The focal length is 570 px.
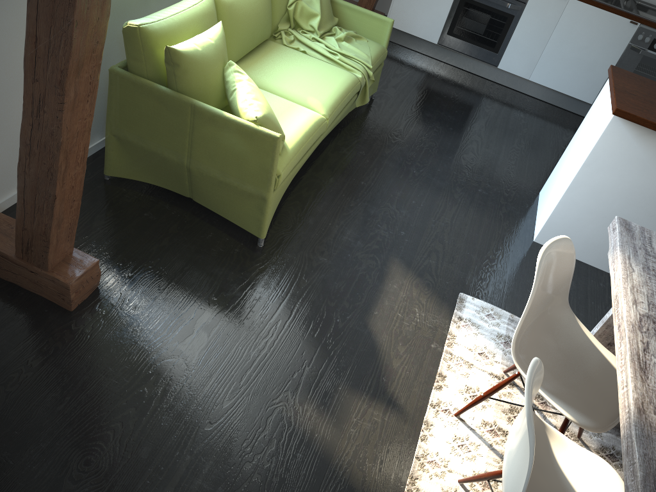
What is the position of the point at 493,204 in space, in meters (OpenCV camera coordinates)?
(1.06, -0.26, 3.63)

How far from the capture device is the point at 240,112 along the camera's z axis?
2529 mm

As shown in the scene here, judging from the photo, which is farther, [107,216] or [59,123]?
[107,216]

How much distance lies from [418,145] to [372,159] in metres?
0.48

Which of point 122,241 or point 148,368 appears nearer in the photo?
point 148,368

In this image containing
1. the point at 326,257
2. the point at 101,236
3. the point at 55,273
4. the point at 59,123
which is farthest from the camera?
the point at 326,257

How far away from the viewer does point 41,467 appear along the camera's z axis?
177cm

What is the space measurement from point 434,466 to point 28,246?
5.63 ft

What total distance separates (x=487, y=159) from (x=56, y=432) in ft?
10.7

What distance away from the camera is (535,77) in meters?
5.08

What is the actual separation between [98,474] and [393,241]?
1.84 m

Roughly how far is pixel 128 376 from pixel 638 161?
2.67 meters

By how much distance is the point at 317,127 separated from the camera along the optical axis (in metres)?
2.97

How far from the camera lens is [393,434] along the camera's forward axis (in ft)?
7.14

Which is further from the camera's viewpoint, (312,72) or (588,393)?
(312,72)

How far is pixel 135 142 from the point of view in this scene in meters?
2.70

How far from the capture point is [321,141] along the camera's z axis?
145 inches

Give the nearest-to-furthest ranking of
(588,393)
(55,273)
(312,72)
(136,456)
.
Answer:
1. (136,456)
2. (588,393)
3. (55,273)
4. (312,72)

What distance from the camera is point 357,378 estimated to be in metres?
2.33

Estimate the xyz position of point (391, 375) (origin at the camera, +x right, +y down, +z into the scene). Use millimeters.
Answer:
(265, 543, 2390)

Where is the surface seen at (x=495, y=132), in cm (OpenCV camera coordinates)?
(131, -89, 445)

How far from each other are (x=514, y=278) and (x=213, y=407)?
5.96 ft

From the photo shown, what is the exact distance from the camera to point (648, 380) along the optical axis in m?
1.59
